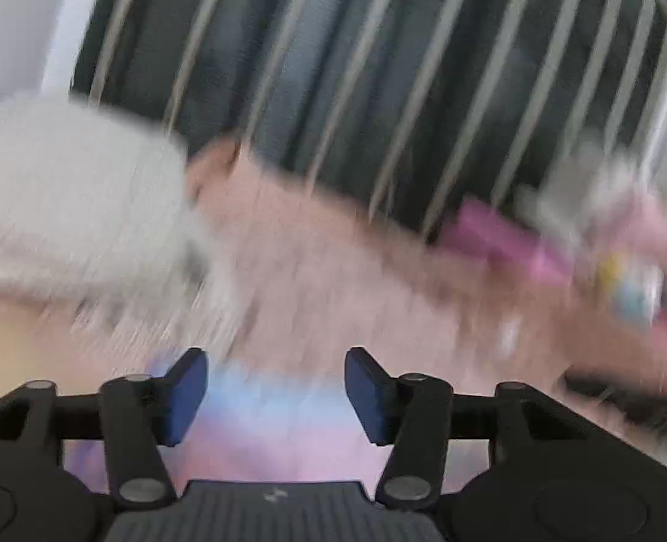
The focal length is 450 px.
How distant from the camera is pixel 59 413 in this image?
0.079 meters

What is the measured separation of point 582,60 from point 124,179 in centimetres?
98.0

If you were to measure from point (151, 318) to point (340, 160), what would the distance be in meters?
0.567

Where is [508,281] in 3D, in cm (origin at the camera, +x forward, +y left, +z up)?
(65.8, -26.7, -1.9)

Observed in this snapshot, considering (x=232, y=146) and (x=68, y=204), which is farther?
(x=232, y=146)

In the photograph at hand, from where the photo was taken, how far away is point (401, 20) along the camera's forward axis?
2.441 feet

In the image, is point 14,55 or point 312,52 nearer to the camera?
point 14,55

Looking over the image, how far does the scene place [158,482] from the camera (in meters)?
0.060

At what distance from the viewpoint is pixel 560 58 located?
0.830m

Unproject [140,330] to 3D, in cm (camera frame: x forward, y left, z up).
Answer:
(32.9, 14.9, -4.8)

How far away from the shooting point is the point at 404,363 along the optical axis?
0.484 meters

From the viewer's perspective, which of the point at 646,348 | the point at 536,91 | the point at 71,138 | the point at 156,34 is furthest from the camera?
the point at 536,91

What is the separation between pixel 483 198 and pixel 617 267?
382 millimetres

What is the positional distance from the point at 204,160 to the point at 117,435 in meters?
0.641

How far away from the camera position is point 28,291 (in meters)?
0.291

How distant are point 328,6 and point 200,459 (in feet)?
2.396

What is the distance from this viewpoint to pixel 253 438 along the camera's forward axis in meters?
0.311

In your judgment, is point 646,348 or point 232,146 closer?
point 646,348

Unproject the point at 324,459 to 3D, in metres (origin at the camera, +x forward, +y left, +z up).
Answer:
(0.319, 0.004, -0.141)

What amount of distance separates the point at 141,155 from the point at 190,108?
0.334 m

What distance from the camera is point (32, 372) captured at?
269 millimetres

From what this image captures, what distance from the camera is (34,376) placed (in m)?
0.267

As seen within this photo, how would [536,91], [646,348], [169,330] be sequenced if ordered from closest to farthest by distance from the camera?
[169,330], [646,348], [536,91]
